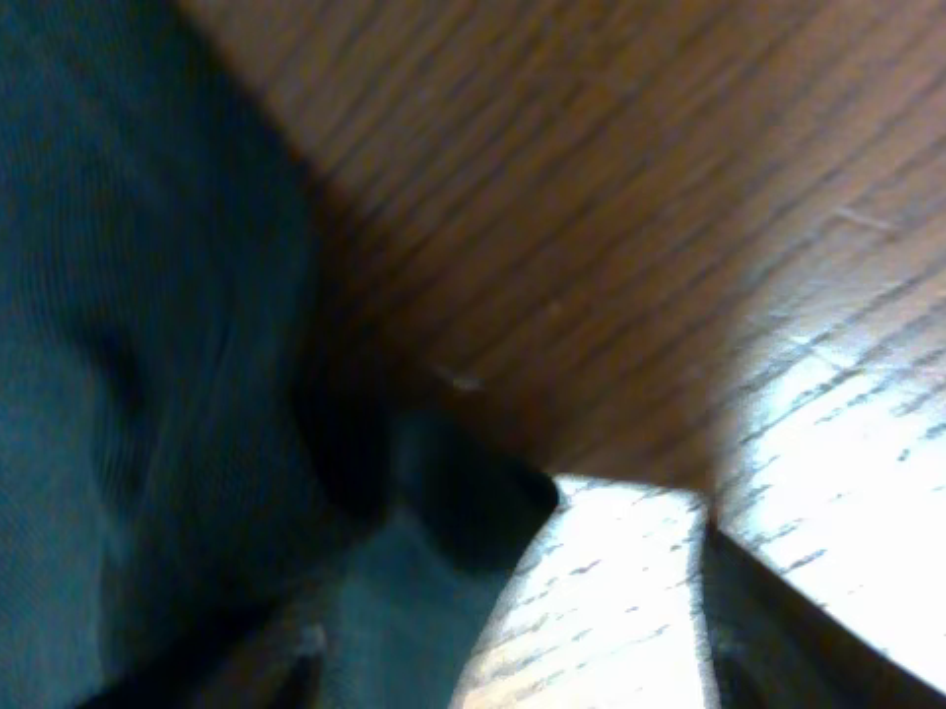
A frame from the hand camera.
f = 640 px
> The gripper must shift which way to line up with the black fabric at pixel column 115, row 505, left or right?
Left.
